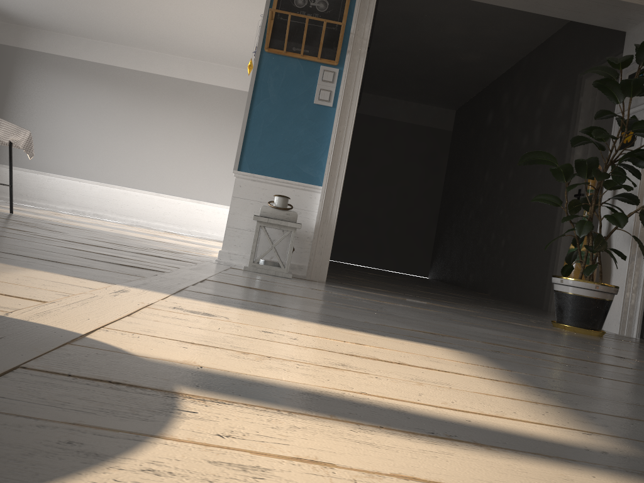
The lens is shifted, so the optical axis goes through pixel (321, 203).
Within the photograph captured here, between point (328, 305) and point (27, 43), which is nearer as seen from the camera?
point (328, 305)

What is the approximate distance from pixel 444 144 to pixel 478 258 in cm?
310

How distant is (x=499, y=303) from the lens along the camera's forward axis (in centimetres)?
494

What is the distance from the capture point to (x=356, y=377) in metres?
1.00

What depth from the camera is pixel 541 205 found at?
5.71 meters

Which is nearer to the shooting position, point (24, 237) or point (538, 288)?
point (24, 237)

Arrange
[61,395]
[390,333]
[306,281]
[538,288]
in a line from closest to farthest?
[61,395] → [390,333] → [306,281] → [538,288]

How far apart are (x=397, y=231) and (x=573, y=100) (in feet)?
15.3

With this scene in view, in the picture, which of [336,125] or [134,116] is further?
[134,116]

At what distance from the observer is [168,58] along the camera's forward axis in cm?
966

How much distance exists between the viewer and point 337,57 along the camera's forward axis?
11.9 ft

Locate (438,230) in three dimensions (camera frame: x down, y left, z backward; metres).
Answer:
(0.46, -2.00, -9.52)

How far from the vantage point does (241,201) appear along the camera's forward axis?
358 centimetres

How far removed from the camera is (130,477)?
47 cm

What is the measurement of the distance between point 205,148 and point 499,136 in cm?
488

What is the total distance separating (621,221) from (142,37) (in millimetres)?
7981

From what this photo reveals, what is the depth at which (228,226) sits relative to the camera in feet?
11.7

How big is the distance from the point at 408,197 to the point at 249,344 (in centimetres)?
878

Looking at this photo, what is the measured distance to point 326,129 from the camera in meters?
3.64

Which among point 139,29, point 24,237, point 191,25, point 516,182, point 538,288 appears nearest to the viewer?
point 24,237

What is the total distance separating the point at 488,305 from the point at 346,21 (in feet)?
7.74

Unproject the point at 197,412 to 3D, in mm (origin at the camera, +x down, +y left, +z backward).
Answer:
(249, 149, -664)

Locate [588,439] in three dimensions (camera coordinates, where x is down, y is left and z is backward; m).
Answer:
(0.37, -0.41, -0.86)
